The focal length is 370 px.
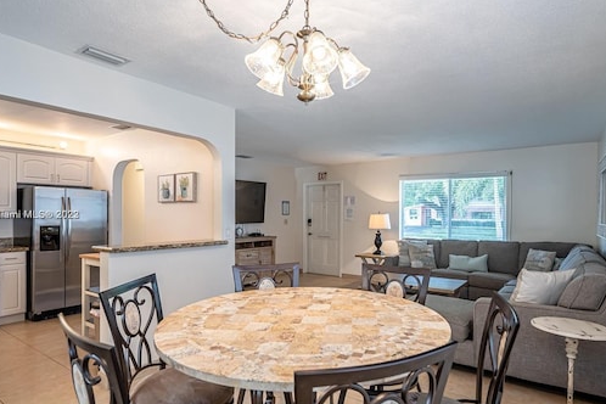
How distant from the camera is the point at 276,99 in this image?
3.39 m

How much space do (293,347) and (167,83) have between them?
2532 millimetres

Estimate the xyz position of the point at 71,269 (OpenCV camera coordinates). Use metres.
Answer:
(-2.89, 0.85, 4.69)

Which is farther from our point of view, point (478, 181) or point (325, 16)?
point (478, 181)

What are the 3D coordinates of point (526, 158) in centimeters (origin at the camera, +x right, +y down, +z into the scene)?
(345, -66, 565)

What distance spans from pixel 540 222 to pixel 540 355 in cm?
362

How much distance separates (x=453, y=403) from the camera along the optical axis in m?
1.44

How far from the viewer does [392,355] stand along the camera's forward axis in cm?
111

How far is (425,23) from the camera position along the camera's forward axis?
2.01 metres

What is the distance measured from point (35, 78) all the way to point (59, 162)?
302cm

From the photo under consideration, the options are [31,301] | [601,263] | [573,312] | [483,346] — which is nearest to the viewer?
[483,346]

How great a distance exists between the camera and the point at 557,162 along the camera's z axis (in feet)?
17.8

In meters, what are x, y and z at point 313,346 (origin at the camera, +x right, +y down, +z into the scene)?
(0.04, 0.48, 1.21)

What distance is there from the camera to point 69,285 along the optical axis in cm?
467

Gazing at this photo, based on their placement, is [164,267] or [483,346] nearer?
[483,346]

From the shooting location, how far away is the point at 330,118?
4.00 metres

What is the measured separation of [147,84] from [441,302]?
321 centimetres

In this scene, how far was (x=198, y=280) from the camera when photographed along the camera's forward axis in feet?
10.9

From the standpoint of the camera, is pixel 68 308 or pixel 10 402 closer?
pixel 10 402

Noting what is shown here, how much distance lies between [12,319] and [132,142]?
2.45 metres

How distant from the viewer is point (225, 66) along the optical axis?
2.65 metres

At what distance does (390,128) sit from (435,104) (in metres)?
0.98

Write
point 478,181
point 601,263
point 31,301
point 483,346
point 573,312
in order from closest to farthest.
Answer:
1. point 483,346
2. point 573,312
3. point 601,263
4. point 31,301
5. point 478,181
